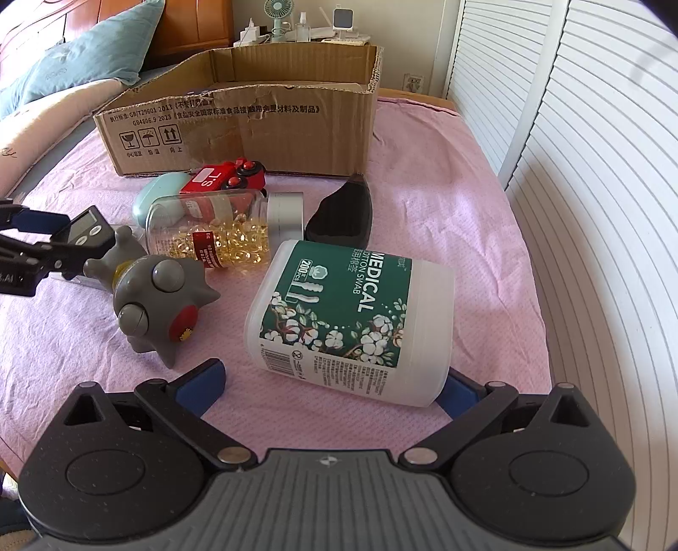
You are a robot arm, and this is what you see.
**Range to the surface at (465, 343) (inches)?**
about 6.2 inches

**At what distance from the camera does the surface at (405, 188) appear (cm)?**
about 23.9 centimeters

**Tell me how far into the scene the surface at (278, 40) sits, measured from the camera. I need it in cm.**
about 83.7 centimeters

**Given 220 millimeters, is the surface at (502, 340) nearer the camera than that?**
yes

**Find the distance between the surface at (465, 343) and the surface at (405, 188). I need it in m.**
about 0.137 meters

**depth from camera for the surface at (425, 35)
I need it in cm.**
about 89.8 centimeters

